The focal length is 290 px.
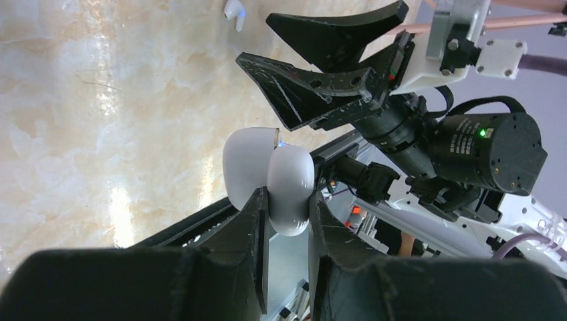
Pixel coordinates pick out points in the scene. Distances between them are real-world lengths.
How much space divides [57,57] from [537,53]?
0.868 meters

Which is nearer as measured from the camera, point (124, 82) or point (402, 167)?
point (124, 82)

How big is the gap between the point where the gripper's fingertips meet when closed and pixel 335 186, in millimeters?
600

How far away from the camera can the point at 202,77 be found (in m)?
0.265

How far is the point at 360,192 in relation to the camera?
0.637m

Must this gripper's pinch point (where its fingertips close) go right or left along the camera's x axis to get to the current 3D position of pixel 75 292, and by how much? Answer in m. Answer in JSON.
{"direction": "left", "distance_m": 0.023}

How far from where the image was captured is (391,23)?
0.748ft

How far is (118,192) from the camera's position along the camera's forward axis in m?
0.244

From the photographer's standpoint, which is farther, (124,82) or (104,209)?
(104,209)

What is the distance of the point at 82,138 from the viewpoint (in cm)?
20.2

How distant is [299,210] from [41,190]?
0.184m

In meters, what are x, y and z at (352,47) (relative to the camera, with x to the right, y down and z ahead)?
(0.059, -0.102, 0.261)

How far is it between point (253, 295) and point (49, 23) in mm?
187

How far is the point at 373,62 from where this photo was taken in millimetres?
222

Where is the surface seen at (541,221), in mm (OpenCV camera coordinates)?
(284, 69, 320)

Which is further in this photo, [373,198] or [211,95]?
[373,198]

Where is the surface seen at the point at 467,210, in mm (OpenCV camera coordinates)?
(182, 51, 291)

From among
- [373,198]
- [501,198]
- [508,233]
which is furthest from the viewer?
[373,198]

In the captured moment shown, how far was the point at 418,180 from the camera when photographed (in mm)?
302

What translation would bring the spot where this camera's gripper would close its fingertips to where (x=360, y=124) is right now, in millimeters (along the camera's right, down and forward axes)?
(63, -51, 104)

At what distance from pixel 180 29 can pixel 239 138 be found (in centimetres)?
13.6

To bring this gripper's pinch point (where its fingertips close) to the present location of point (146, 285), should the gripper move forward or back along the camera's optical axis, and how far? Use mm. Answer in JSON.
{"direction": "back", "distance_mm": 118}

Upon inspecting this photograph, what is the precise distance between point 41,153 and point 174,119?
9.9cm

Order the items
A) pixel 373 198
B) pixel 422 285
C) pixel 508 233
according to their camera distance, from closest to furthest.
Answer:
pixel 422 285 → pixel 508 233 → pixel 373 198

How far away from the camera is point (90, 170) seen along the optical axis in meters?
0.217

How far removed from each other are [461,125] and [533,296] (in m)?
0.221

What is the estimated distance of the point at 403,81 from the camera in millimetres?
205
